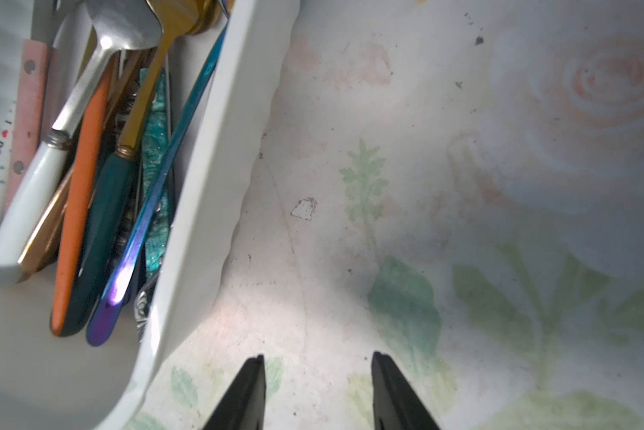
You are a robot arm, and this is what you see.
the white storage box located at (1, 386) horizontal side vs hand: left
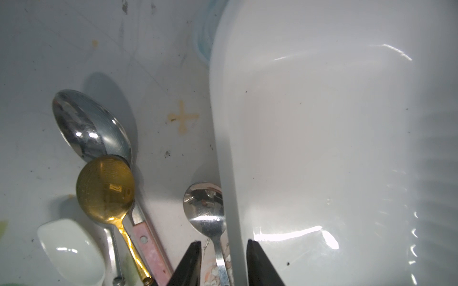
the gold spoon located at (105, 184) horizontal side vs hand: left
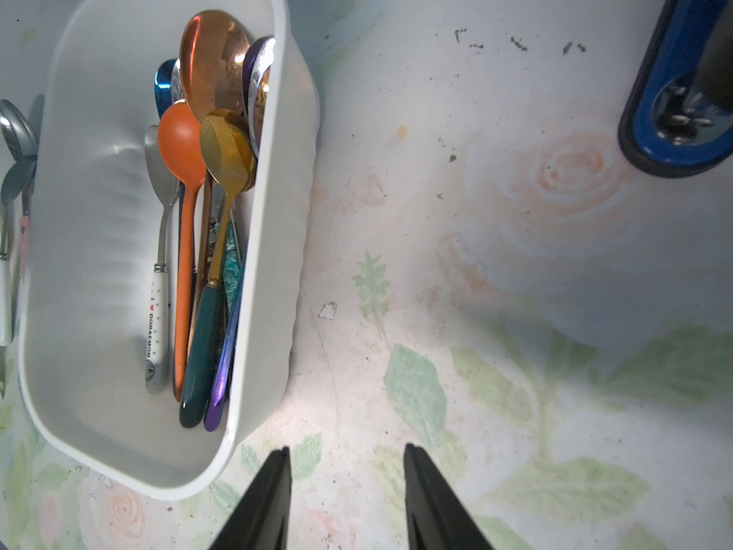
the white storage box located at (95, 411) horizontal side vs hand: left
